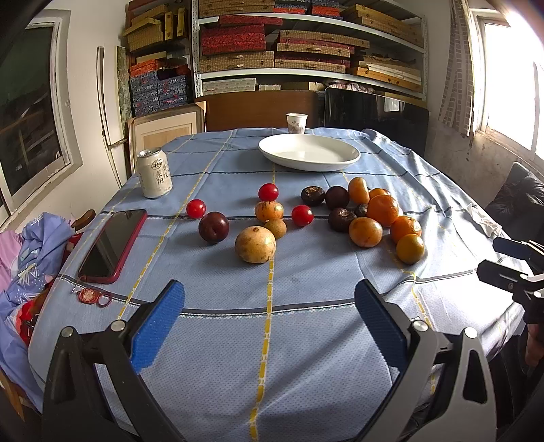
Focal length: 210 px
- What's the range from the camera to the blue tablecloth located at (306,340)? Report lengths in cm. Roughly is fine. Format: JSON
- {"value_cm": 15}
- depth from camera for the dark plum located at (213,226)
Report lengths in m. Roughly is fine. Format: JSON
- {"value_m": 0.25}
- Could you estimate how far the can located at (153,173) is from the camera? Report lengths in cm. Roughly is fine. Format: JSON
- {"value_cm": 34}
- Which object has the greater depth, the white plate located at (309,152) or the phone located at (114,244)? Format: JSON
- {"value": "white plate"}
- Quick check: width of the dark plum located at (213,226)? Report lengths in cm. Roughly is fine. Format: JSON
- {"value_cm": 4}
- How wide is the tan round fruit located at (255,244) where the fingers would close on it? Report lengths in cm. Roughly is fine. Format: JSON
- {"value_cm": 5}
